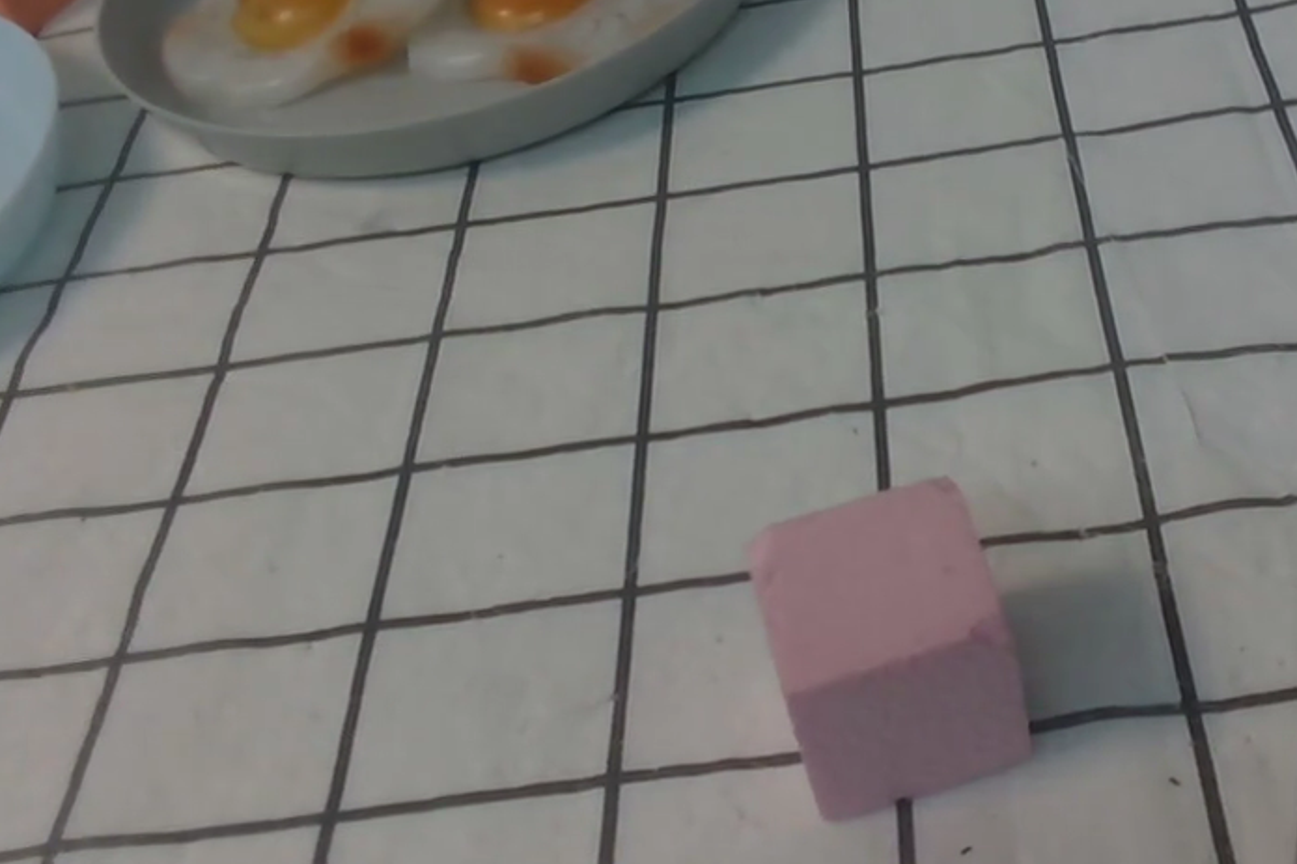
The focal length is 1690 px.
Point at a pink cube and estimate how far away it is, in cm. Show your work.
Position in the image: (870, 575)
Endpoints: (850, 504), (934, 790)
Apparent size = √((934 - 850)² + (790 - 504)²) = 298 px
Actual size ≈ 4.7 cm
Depth = focal length · actual size / apparent size = 1690 · 4.7 / 298 = 26.7 cm
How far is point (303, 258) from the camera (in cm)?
40.1
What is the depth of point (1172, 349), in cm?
33.5
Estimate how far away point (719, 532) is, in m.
0.318
